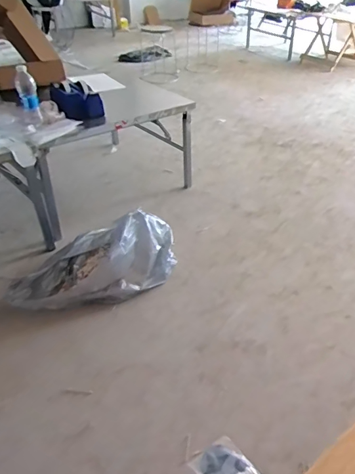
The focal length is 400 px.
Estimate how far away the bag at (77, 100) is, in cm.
167.1
